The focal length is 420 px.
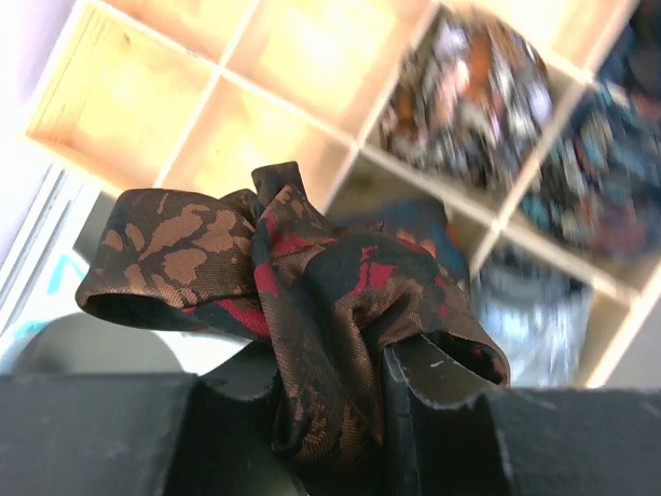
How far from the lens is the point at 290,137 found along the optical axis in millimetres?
332

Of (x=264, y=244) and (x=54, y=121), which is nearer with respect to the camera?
(x=264, y=244)

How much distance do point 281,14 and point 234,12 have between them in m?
0.039

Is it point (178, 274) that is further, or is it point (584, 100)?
point (584, 100)

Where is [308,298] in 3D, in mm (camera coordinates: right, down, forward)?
(-5, 11, 92)

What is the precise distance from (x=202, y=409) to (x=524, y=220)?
289mm

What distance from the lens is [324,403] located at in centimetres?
7.7

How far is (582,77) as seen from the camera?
26.6 centimetres

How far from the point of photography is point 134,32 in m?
0.332

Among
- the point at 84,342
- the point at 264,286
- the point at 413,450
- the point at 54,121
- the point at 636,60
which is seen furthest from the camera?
the point at 84,342

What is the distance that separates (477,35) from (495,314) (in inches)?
6.57

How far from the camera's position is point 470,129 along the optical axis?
25.0 centimetres

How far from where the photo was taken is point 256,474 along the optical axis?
6.4cm

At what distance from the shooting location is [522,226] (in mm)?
286

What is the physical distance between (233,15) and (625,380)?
0.420 m

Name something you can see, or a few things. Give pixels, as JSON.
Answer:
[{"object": "tie", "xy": [304, 279]}]

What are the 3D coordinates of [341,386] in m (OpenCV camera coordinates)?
(0.002, 0.027, 0.083)

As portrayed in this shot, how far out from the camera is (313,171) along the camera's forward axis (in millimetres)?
330
